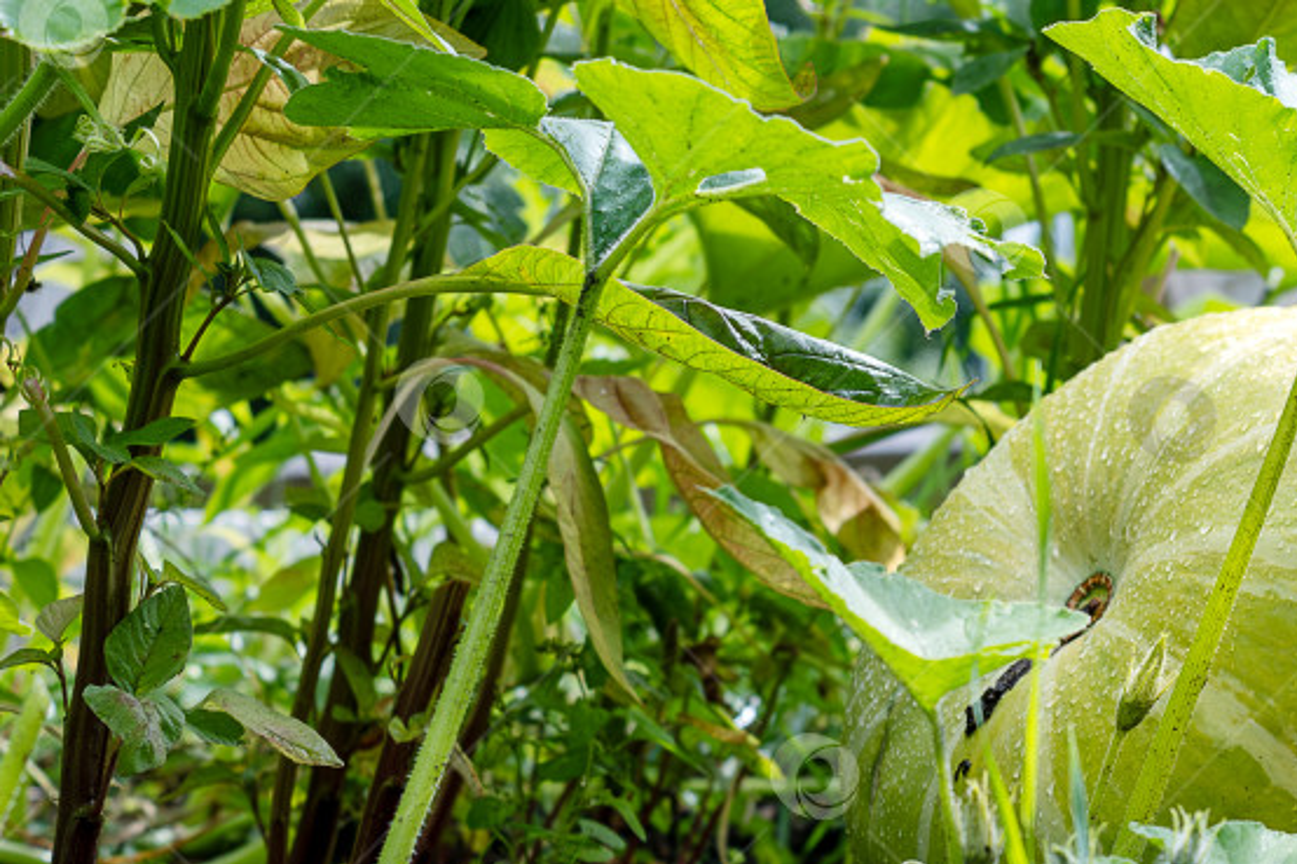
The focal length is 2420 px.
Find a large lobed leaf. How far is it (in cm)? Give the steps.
Position in the image: (794, 174)
Opposite edges: (574, 76), (1038, 272)
Apparent size = sqrt((1038 - 574)^2 + (272 - 76)^2) = 504 px
Real size ≈ 18.7 cm
Distance from the camera = focal length * real size / apparent size = 2420 * 18.7 / 504 = 89.8 cm
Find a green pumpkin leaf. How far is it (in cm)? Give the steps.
Position in the image: (729, 345)
Opposite edges: (481, 261), (935, 410)
Apparent size = sqrt((935 - 481)^2 + (410 - 261)^2) = 478 px
Real size ≈ 19.9 cm
Distance from the camera = focal length * real size / apparent size = 2420 * 19.9 / 478 = 100.7 cm
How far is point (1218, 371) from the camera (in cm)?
119.6
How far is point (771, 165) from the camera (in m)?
0.90
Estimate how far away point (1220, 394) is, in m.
1.18
